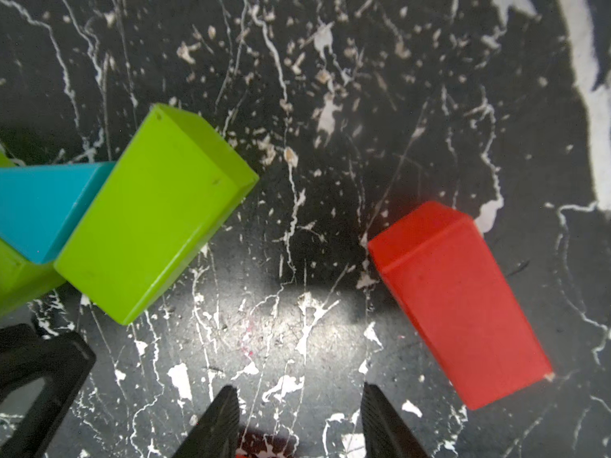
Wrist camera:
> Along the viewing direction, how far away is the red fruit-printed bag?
No red fruit-printed bag in this image.
